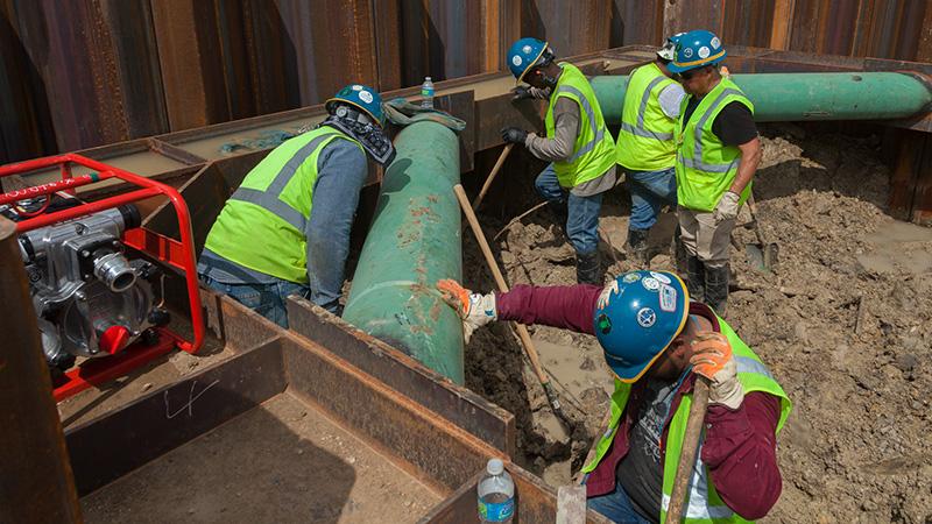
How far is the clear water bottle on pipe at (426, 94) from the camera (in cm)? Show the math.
Edge pixels: (427, 76), (427, 108)
True size ≈ 26.1 cm
Size in the image = 108 − 76 = 32 px
Focal length ≈ 750 px
Distance = focal length × true size / size in the image = 750 × 26.1 / 32 = 611.7 cm
